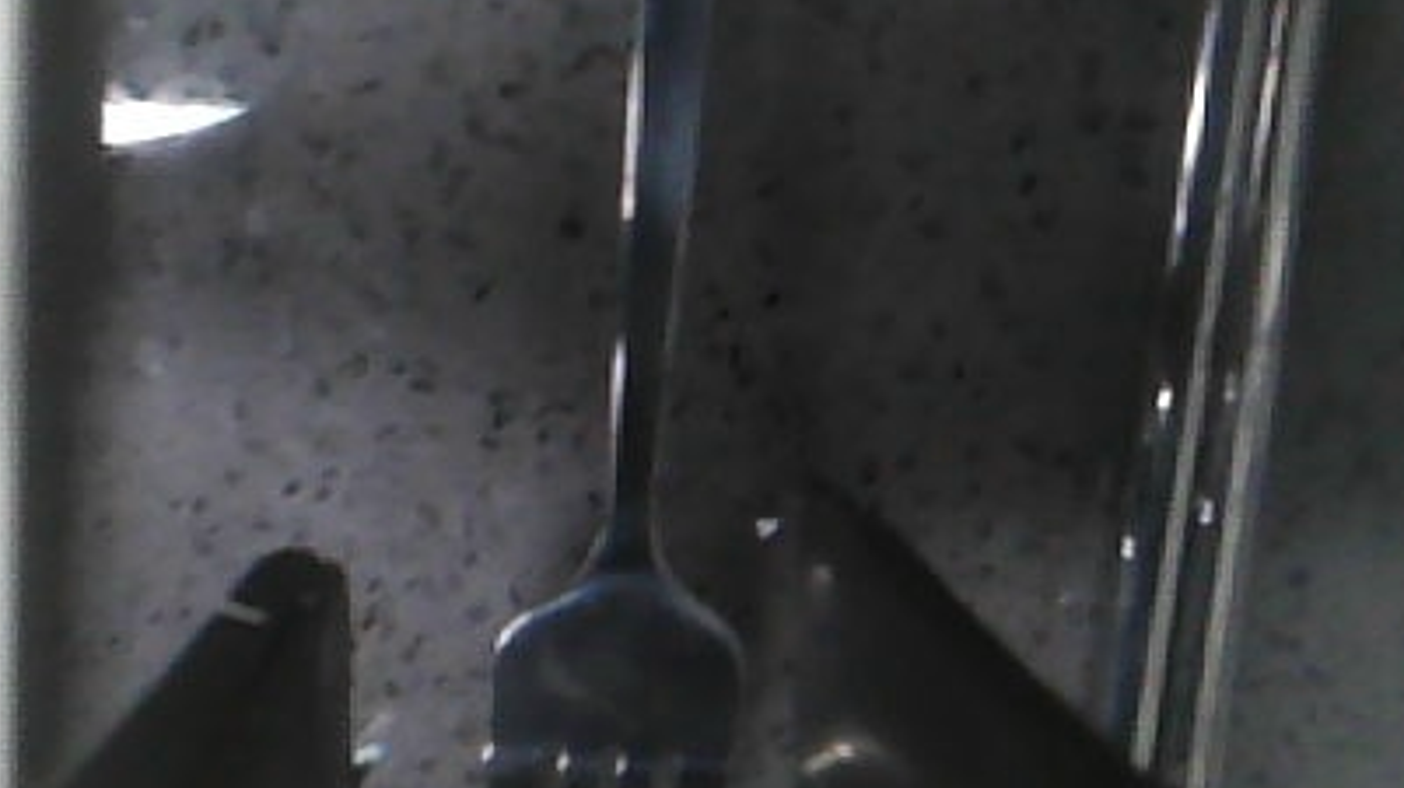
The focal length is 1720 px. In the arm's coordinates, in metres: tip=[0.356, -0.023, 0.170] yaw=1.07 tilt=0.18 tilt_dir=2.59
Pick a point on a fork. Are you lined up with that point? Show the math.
Fork: pixel (617, 674)
Spot straight below the gripper: (581, 420)
Offset right in the picture ≈ 0.003 m
Offset up in the picture ≈ -0.024 m
Picture right, in the arm's axes = (cos(yaw), sin(yaw)) = (cos(1.07), sin(1.07)) = (0.480, 0.877)
Picture up, in the arm's axes = (-sin(yaw), cos(yaw)) = (-0.877, 0.480)
Move = offset right × picture right + offset up × picture up = 0.003 × (0.480, 0.877) + (-0.024) × (-0.877, 0.480) = (0.022, -0.009) m
New position = tip + move = (0.356, -0.023) + (0.022, -0.009) = (0.378, -0.032) m
Length of the move = √(0.022² + (-0.009)²) = 0.024 m
Lined up (within 0.02 m)? 0.024 ≥ 0.02, so no
